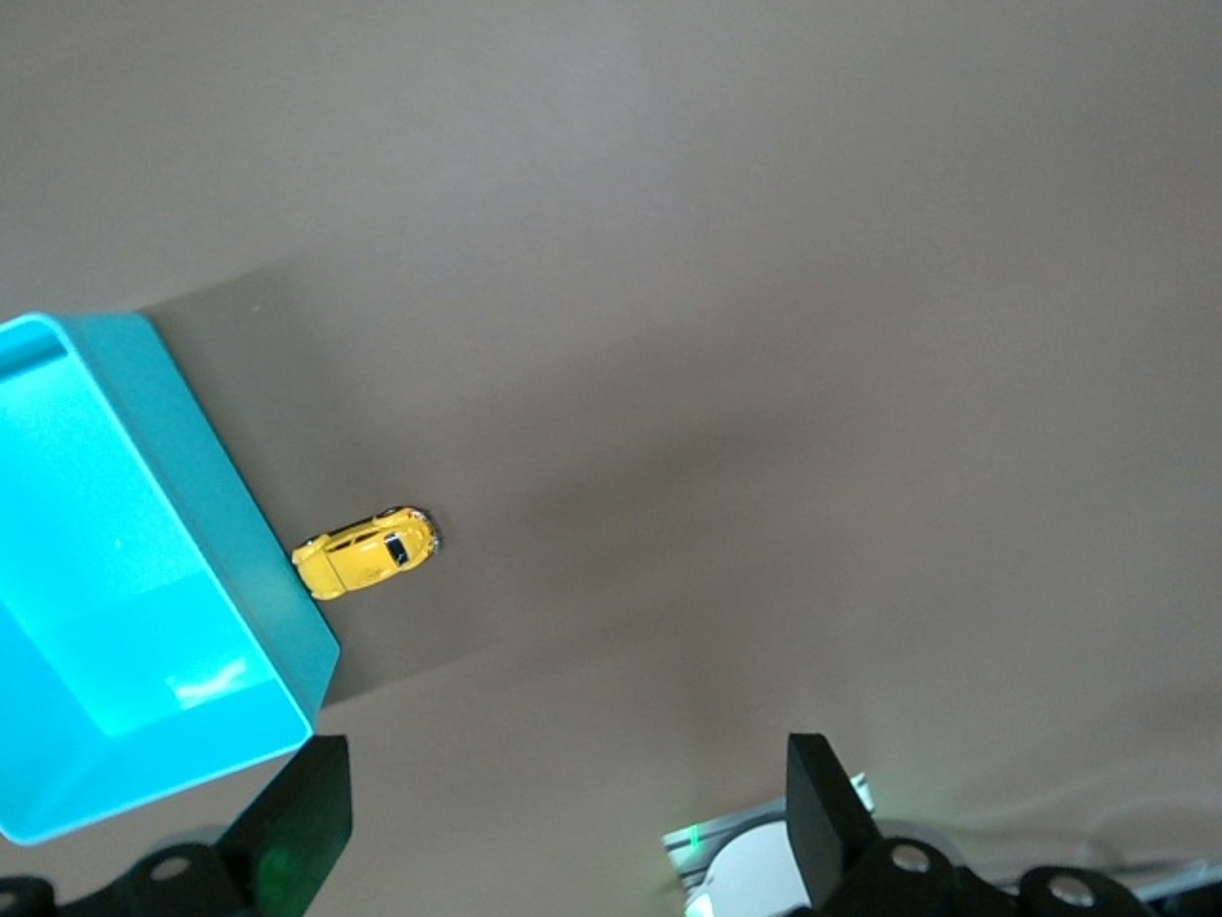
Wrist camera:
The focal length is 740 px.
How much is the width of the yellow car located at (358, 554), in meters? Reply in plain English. A grasp on the yellow car located at (358, 554) requires a jaw opening of about 0.046 meters.
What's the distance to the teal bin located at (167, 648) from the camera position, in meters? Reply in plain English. In camera coordinates, the teal bin located at (167, 648) has a depth of 0.596 meters.
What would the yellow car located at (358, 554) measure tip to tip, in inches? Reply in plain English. The physical length of the yellow car located at (358, 554) comes to roughly 4.3 inches.
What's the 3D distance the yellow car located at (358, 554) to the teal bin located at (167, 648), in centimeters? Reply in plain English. The real-world distance between the yellow car located at (358, 554) and the teal bin located at (167, 648) is approximately 19.6 centimeters.
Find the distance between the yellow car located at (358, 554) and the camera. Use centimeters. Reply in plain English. The depth of the yellow car located at (358, 554) is 55.0 centimeters.
